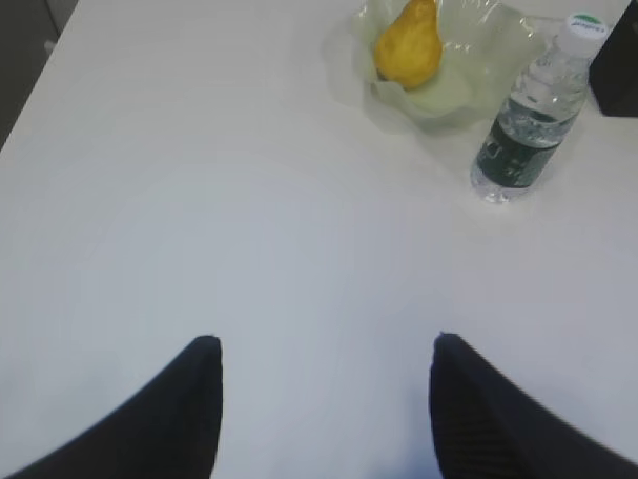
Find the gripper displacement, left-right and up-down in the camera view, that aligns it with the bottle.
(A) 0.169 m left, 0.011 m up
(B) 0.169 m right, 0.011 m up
(B) 0.169 m right, 0.011 m up
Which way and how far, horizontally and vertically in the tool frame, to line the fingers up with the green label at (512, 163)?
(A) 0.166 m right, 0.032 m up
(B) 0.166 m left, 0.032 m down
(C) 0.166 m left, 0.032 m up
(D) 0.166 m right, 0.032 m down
(D) 0.166 m right, 0.032 m down
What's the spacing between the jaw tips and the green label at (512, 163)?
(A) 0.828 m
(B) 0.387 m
(B) 0.387 m
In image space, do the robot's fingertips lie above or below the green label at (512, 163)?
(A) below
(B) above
(A) below
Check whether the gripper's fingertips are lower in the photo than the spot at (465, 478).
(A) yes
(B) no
(B) no
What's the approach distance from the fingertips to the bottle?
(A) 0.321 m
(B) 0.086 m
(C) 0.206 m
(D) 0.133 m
(A) 0.321 m
